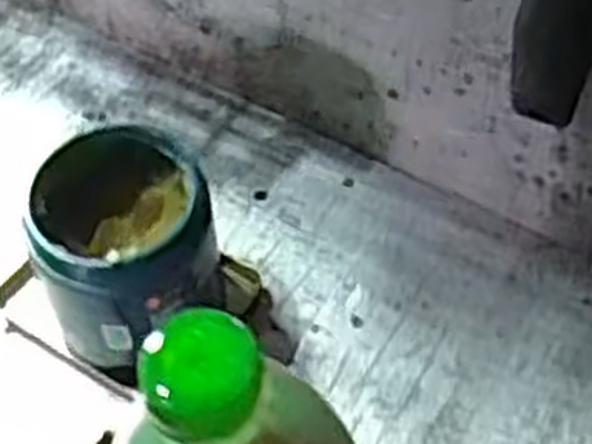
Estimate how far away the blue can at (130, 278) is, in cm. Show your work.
Endpoints: (123, 123), (123, 379)
Physical size ≈ 13.1 cm
Size in pixels = 379 - 123 = 256 px
Focal length ≈ 1130 px
Distance from the camera = focal length * physical size / size in pixels = 1130 * 13.1 / 256 = 57.8 cm
